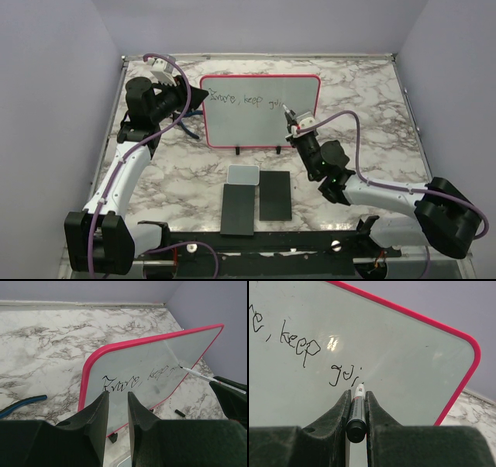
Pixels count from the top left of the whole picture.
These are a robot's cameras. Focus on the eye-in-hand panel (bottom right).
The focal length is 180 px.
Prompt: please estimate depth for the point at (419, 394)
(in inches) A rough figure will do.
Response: about 8 inches

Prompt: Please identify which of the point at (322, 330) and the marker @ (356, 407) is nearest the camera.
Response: the marker @ (356, 407)

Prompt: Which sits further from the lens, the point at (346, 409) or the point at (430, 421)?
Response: the point at (430, 421)

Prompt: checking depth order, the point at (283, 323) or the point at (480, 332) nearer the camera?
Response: the point at (283, 323)

